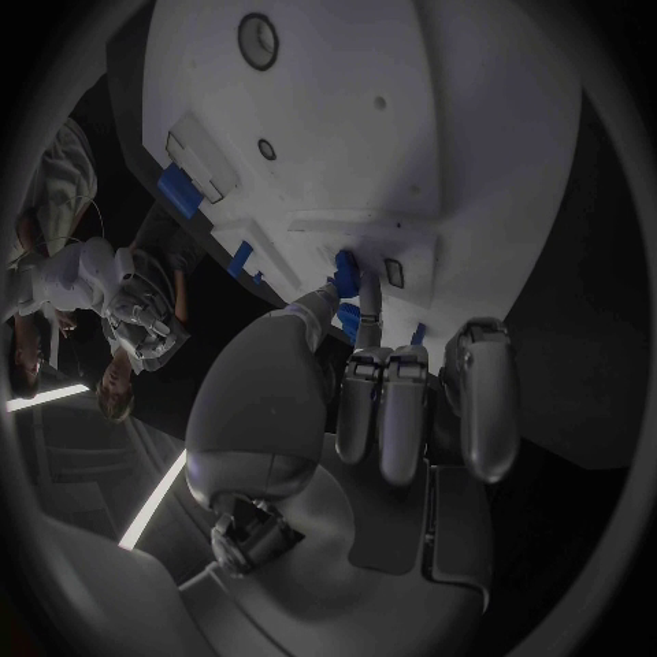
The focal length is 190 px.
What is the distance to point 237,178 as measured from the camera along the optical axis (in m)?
0.13

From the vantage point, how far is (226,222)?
8.75 inches

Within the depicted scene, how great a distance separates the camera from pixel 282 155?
0.08 meters

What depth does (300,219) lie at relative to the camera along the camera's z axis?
0.14 m

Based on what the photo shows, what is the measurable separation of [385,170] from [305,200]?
0.188 feet

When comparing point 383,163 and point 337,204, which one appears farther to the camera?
point 337,204

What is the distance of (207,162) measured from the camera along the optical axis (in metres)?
0.11

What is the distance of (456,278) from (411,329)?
0.09m

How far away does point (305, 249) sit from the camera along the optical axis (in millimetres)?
158

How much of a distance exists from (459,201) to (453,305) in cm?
6.9

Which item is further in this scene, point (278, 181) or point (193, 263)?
point (193, 263)

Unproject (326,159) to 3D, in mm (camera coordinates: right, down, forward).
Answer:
(-2, -64, 74)

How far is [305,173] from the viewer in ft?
0.28

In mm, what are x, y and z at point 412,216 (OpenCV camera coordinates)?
(43, -46, 84)

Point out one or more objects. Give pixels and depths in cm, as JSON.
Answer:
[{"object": "board", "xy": [411, 164], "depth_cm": 5.6}]

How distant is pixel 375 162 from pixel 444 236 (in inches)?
1.82

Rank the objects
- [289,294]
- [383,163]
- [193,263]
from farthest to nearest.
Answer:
[193,263] > [289,294] > [383,163]

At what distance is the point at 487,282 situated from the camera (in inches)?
3.17
